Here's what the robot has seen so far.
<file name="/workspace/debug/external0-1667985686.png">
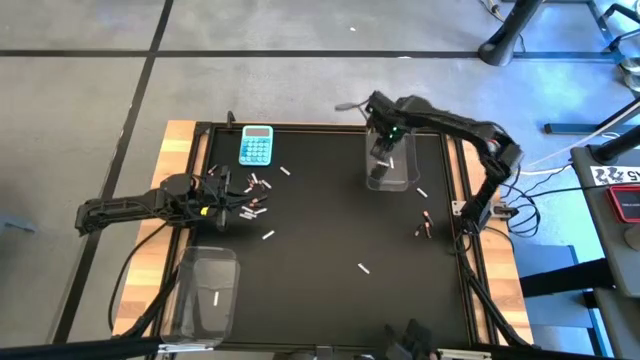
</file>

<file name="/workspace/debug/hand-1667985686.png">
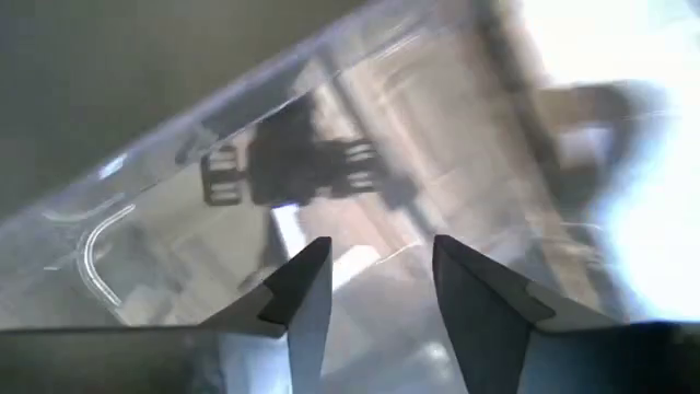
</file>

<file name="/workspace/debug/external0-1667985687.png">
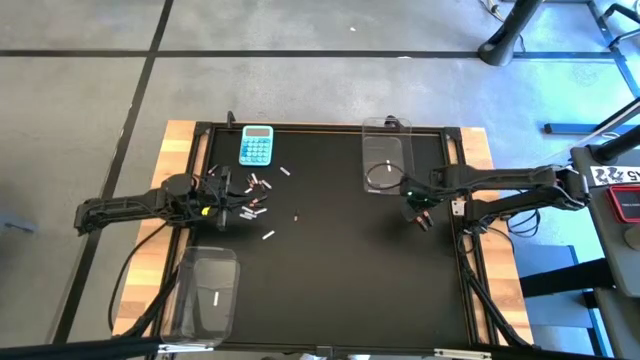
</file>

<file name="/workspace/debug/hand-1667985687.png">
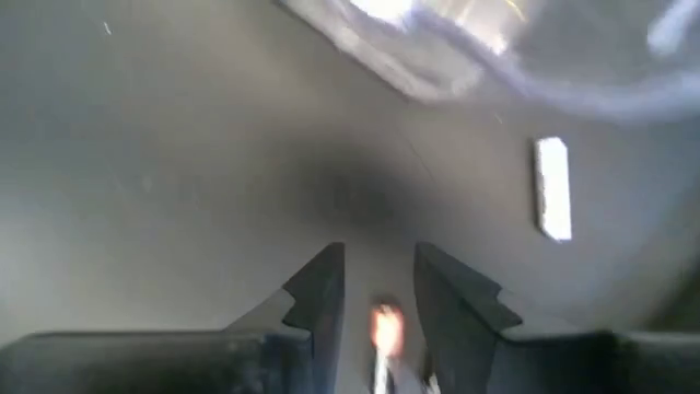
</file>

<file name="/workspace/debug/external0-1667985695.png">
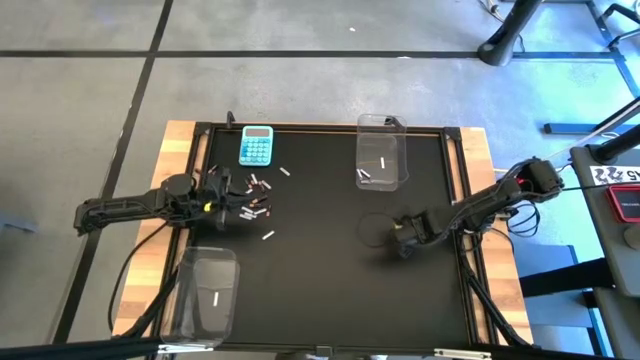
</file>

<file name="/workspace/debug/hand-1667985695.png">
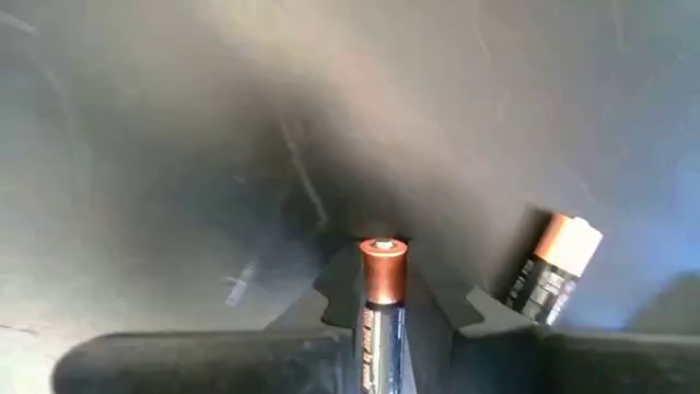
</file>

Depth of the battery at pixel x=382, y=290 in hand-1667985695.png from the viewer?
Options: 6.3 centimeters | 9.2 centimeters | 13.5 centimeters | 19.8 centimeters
9.2 centimeters
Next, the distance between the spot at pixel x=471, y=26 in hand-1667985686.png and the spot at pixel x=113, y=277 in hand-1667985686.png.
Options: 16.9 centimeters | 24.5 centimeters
24.5 centimeters
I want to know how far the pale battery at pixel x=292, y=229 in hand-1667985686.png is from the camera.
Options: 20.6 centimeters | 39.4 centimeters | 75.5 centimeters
20.6 centimeters
